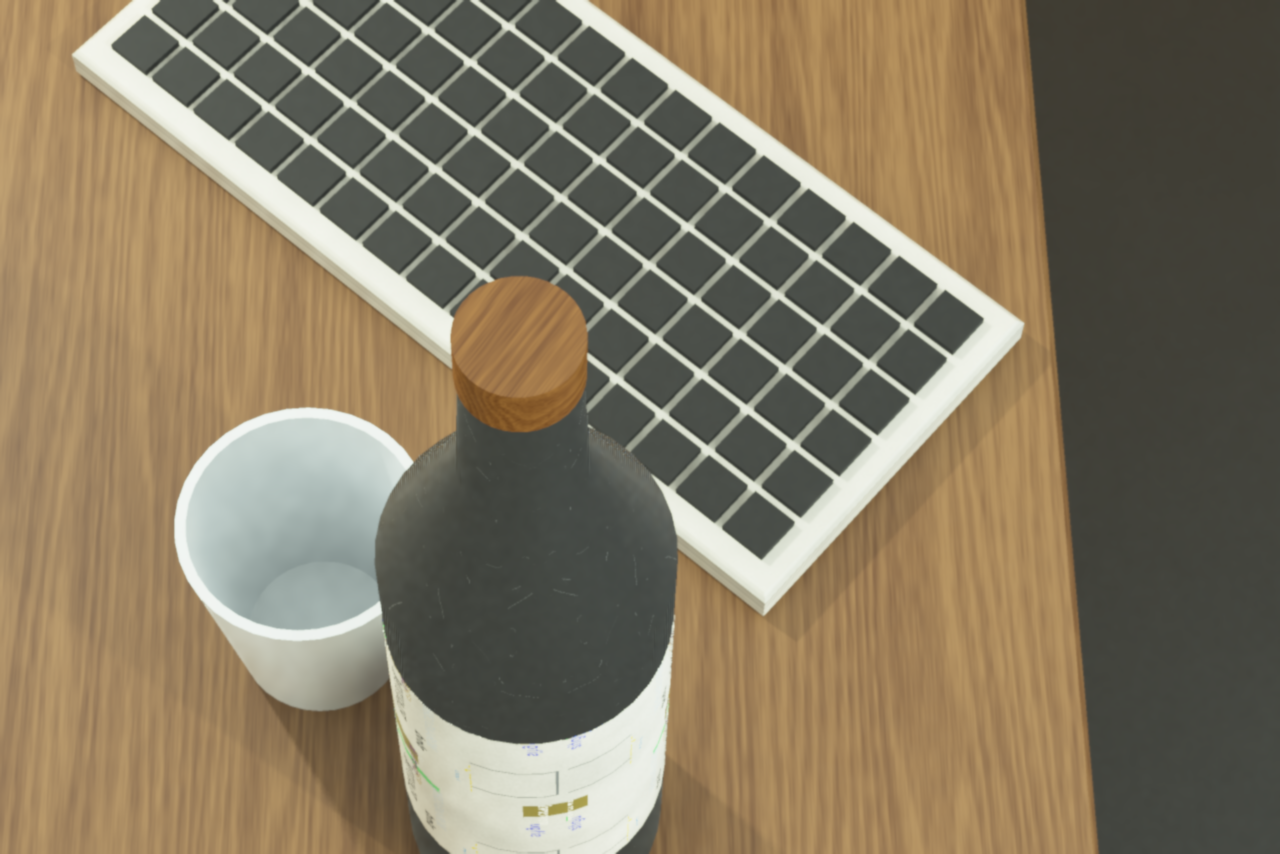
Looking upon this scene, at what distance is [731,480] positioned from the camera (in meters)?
1.002

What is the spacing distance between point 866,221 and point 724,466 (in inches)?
4.01

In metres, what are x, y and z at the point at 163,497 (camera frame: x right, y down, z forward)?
(-0.150, 0.022, 1.015)

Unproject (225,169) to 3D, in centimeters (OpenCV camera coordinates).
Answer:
(-13.6, -8.4, 105.2)

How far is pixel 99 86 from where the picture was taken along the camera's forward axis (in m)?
1.076

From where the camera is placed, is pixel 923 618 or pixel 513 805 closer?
pixel 513 805

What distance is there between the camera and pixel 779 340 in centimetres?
102.4

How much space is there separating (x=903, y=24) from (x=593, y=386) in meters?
0.182

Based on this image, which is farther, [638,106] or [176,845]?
[638,106]

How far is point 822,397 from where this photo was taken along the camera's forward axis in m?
1.018

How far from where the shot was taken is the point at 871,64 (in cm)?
109.0

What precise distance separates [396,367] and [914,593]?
0.182 m

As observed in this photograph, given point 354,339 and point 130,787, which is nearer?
point 130,787

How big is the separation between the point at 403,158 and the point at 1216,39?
1166 mm

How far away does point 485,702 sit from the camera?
79.8 cm

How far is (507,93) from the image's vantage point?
106.6 cm

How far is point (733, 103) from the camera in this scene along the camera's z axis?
1.083 meters

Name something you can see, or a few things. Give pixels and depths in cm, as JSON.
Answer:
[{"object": "bottle", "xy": [528, 601], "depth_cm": 76.9}, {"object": "cup", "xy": [294, 550], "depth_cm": 99.3}]
